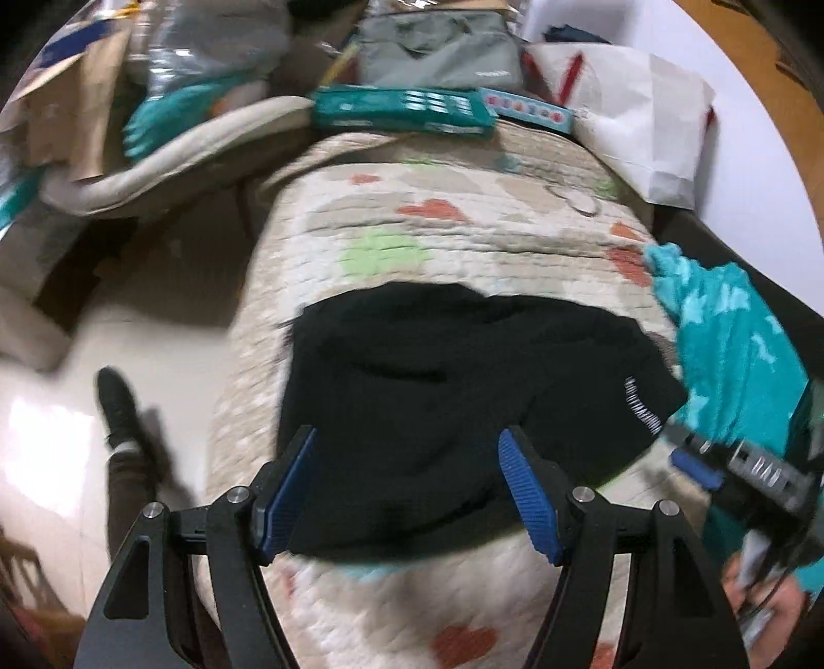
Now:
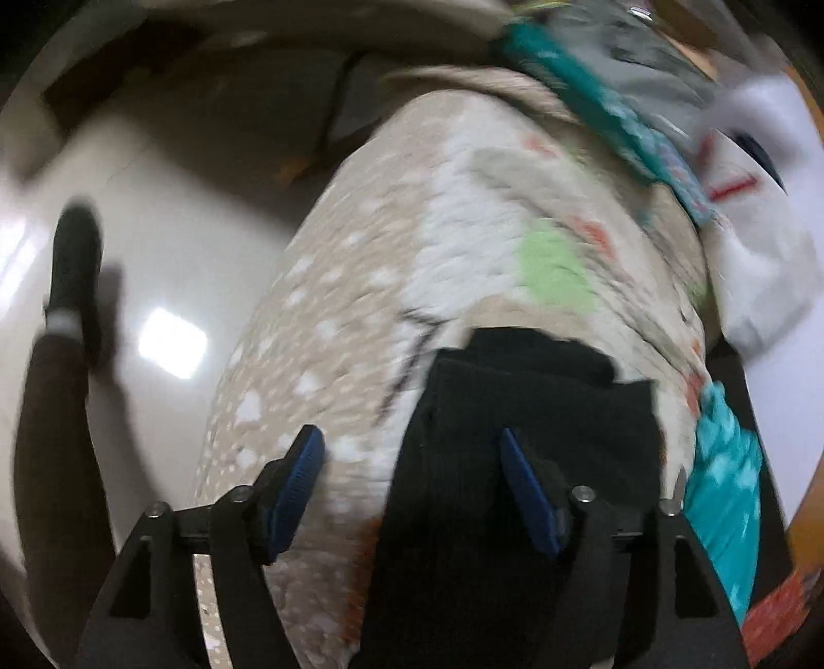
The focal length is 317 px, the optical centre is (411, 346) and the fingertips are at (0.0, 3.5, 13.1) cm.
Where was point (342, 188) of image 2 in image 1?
[248, 283]
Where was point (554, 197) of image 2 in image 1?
[377, 208]
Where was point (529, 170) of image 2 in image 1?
[353, 202]
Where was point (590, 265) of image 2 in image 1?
[418, 232]
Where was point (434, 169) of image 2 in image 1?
[285, 243]
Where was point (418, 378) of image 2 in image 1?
[288, 351]
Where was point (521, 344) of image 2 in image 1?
[343, 301]
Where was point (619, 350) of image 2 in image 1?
[474, 273]
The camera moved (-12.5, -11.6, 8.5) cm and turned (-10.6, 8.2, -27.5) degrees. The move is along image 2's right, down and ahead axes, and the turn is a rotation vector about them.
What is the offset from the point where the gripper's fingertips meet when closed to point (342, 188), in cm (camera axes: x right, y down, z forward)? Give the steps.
In image 1: (248, 283)
Lens distortion: too large to triangulate
Depth by eye ≈ 22.2 cm
Right of the camera ≈ -5.4 cm
Down from the camera ≈ -12.4 cm
From the fingertips = (right, down, depth) − fingertips = (-5.4, -12.4, 22.2) − (0.0, 3.5, 13.1) = (-5.4, -15.9, 9.1) cm
Is that point where the fingertips would close? no
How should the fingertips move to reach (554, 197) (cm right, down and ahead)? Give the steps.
In image 1: (377, 208)
Lens distortion: too large to triangulate
Depth by eye ≈ 25.2 cm
Right of the camera ≈ 13.5 cm
Down from the camera ≈ -13.9 cm
From the fingertips = (right, down, depth) − fingertips = (13.5, -13.9, 25.2) − (0.0, 3.5, 13.1) = (13.5, -17.4, 12.1) cm
Is that point where the fingertips would close? no
